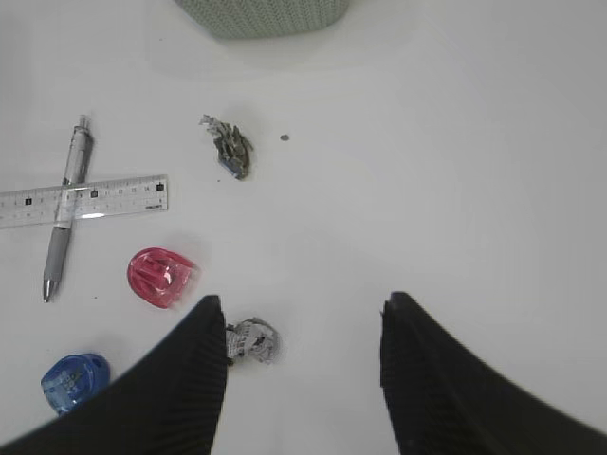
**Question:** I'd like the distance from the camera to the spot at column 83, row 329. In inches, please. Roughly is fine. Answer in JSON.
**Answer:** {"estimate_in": 13}

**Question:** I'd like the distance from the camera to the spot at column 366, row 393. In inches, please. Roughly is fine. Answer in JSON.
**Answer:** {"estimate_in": 12}

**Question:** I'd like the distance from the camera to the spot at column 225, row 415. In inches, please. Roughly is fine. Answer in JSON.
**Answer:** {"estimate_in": 12}

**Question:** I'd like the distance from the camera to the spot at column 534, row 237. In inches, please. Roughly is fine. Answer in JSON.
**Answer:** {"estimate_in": 12}

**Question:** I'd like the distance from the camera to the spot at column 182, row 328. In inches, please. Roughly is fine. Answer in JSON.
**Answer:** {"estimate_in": 4}

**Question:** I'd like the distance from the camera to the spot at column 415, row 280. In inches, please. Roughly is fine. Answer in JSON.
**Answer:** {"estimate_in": 12}

